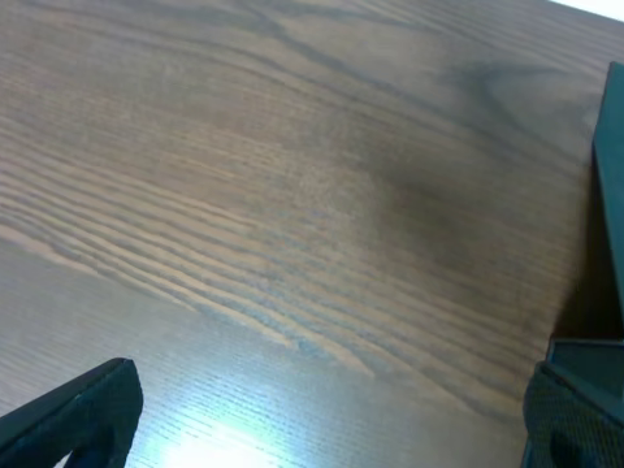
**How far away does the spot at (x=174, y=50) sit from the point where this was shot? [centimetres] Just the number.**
36.4

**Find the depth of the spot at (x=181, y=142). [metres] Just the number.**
0.345

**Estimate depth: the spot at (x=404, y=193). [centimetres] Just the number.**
32.9

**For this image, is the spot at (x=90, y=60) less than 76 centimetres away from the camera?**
yes

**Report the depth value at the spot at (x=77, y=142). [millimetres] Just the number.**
349

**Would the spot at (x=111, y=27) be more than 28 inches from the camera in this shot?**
no

